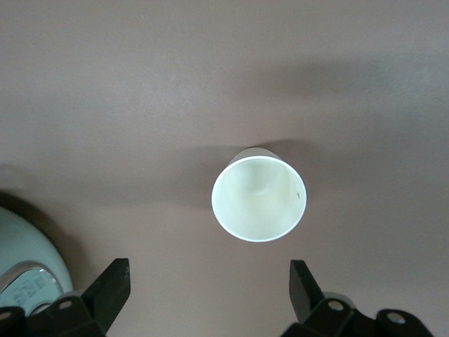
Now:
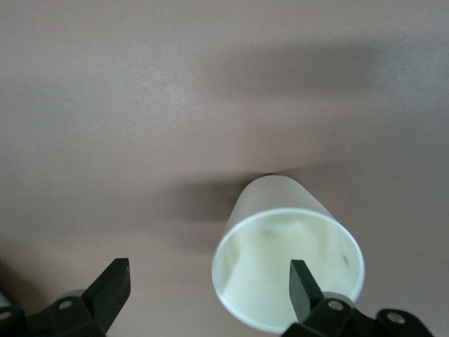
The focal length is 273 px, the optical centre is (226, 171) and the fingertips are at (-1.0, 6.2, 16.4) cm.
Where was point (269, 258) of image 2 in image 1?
[252, 205]
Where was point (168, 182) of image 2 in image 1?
[178, 155]
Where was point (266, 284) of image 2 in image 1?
[248, 219]
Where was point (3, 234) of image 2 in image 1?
[54, 197]
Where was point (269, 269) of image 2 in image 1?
[251, 211]
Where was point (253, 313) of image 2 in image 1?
[239, 232]
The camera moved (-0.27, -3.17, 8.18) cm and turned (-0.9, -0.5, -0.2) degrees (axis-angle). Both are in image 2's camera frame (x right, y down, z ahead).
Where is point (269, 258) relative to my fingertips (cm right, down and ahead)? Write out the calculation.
Match in image 1: (252, 205)
Lens distortion: small
Without the rotation = (252, 205) rotated by (0.9, 0.5, 0.2) degrees = (254, 201)
Shift in y = 201 − 258 = -57 px
Pixels from centre = 201 − 171 = 30 px
Depth = (focal length × move down − pixels from centre × move ahead) ÷ shift = (273 × (-3.17) − 30 × 8.18) ÷ (-57) = (-865.41 − 245.4) ÷ (-57) = -1110.81 ÷ (-57) = 19.5 cm
Right of the camera = (x − centre x) × depth ÷ focal length = (269 − 226) × 19.5 ÷ 273 = 3.1 cm
Down from the camera = (y − centre y) × depth ÷ focal length = (258 − 171) × 19.5 ÷ 273 = 6.2 cm
From the fingertips = (right, down, depth) − fingertips = (3.1, 6.2, 19.5) − (-1.0, 6.2, 16.4) = (4.1, 0.0, 3.1) cm
Between the fingers? no
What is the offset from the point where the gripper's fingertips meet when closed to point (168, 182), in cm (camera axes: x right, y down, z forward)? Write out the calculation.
Match in image 1: (178, 155)
Lens distortion: small
Without the rotation = (178, 155) rotated by (0.9, 0.5, 0.2) degrees = (180, 151)
Shift in y = 151 − 182 = -31 px
Pixels from centre = 151 − 171 = -20 px
Depth = (focal length × move down − pixels from centre × move ahead) ÷ shift = (273 × (-3.17) − (-20) × 8.18) ÷ (-31) = (-865.41 − (-163.6)) ÷ (-31) = -701.81 ÷ (-31) = 22.6 cm
Right of the camera = (x − centre x) × depth ÷ focal length = (168 − 226) × 22.6 ÷ 273 = -4.8 cm
Down from the camera = (y − centre y) × depth ÷ focal length = (182 − 171) × 22.6 ÷ 273 = 0.9 cm
From the fingertips = (right, down, depth) − fingertips = (-4.8, 0.9, 22.6) − (-1.0, 6.2, 16.4) = (-3.8, -5.3, 6.2) cm
Between the fingers? no
